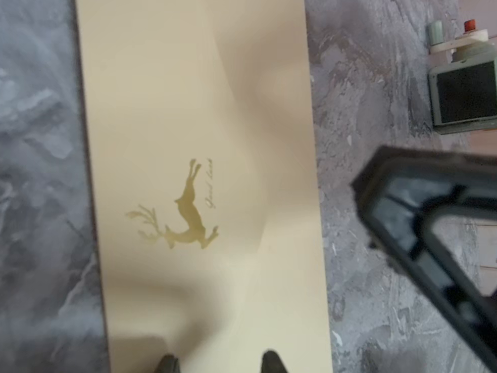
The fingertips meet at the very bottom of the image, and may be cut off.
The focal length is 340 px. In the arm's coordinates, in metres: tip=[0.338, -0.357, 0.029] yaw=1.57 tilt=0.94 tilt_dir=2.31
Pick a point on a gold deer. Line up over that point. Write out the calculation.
Gold deer: pixel (192, 220)
Where the gripper would land: (194, 356)
Error right in the image ≈ -0.003 m
Error up in the image ≈ 0.039 m
Image right, in the arm's axes = (cos(yaw), sin(yaw)) = (cos(1.57), sin(1.57)) = (0.001, 1.000)
Image up, in the arm's axes = (-sin(yaw), cos(yaw)) = (-1.000, 0.001)
Move = error right × image right + error up × image up = -0.003 × (0.001, 1.000) + 0.039 × (-1.000, 0.001) = (-0.039, -0.003) m
New position = tip + move = (0.338, -0.357) + (-0.039, -0.003) = (0.299, -0.360) m
Length of the move = √((-0.039)² + (-0.003)²) = 0.039 m
Lined up before the move (within 0.02 m)? 0.039 ≥ 0.02, so no
